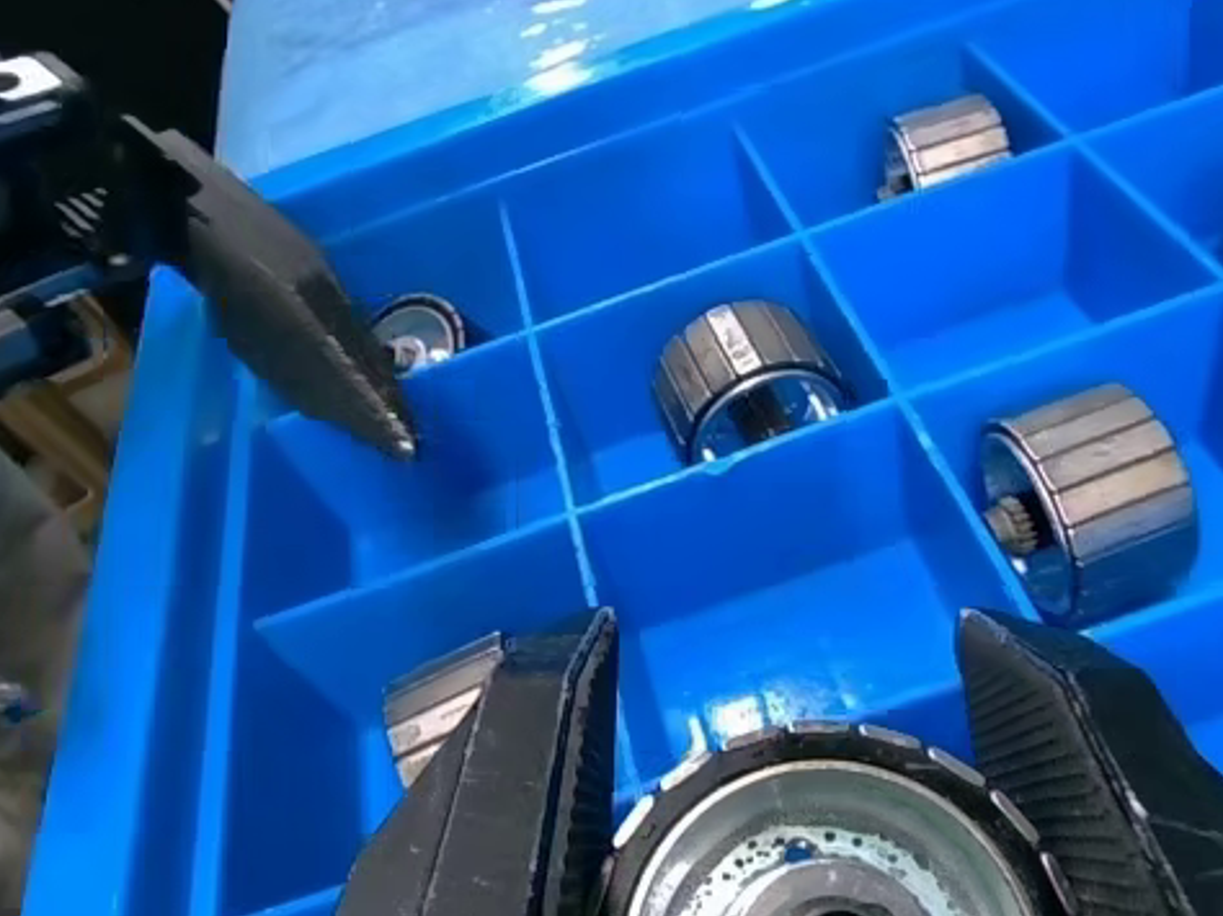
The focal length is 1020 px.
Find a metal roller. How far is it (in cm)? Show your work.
Pixel: (746, 378)
Edges: (660, 403), (817, 346)
Span in the image = sqrt((817 - 660)^2 + (403 - 346)^2) = 167 px
Real span: about 3.0 cm
Depth = focal length * real span / span in the image = 1020 * 3.0 / 167 = 18.3 cm
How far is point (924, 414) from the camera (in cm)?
15.9
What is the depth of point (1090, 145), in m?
0.185
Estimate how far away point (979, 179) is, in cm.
18.2
